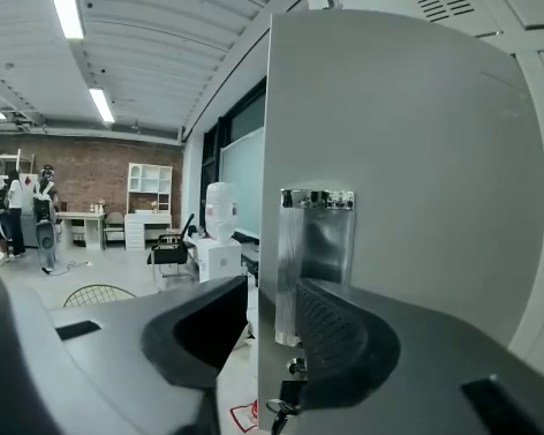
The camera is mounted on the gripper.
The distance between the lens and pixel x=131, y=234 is 3.19 m.
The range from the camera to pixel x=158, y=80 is 1.80 m.
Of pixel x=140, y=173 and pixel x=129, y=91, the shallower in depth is pixel x=129, y=91.
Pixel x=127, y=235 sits 3.13 m from the camera.
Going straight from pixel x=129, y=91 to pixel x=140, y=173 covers 1.95 m.
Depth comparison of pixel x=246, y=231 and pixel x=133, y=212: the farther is pixel x=133, y=212.
